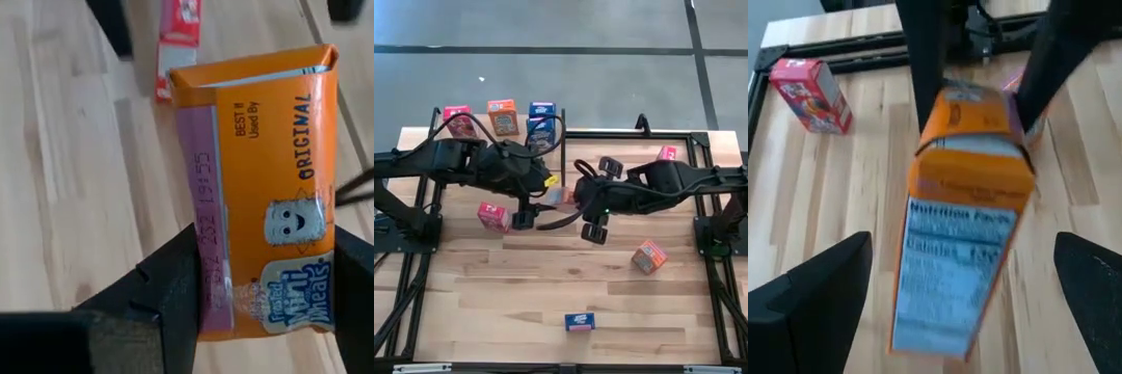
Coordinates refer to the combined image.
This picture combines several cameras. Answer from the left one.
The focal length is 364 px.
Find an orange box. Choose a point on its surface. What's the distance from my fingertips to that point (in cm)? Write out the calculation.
Where the fingertips would meet: at (266, 234), depth ≈ 10.9 cm
Orange box: at (259, 195), depth ≈ 8.0 cm
Forward = object depth - fingertip depth = 8.0 - 10.9 = -2.9 cm
Right of the fingertips ≈ -0.4 cm
Down from the fingertips ≈ -1.3 cm
Distance = √(forward² + right² + down²) = √((-2.9)² + (-0.4)² + (-1.3)²) = 3.2 cm
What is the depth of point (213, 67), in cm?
8.1
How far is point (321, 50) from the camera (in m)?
0.081
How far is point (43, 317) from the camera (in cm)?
3.5
